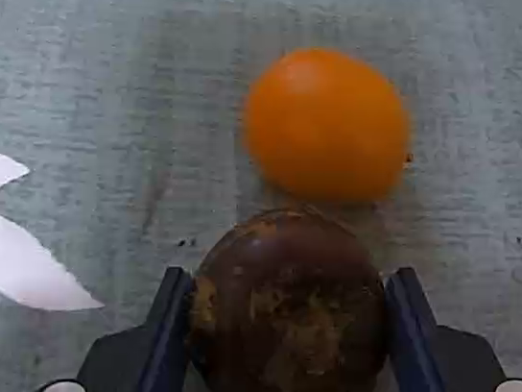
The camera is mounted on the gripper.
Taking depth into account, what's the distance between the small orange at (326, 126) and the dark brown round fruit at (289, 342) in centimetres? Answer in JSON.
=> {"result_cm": 5.0}
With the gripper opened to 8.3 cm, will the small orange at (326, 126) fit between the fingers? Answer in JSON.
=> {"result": true}
